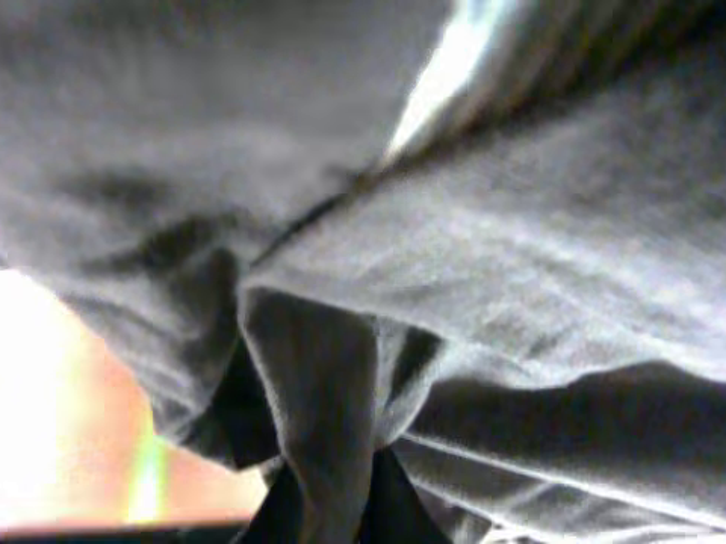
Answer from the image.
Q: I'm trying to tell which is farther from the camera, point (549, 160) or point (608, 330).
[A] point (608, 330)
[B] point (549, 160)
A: A
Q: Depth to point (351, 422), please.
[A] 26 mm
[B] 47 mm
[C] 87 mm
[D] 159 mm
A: C
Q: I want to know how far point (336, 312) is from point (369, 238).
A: 18 mm
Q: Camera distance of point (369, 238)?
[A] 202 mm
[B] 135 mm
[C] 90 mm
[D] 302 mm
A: C
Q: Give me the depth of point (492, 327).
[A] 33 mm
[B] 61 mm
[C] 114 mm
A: C
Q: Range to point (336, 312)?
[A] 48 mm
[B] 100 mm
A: B
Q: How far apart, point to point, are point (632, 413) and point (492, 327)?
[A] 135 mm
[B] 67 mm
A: B
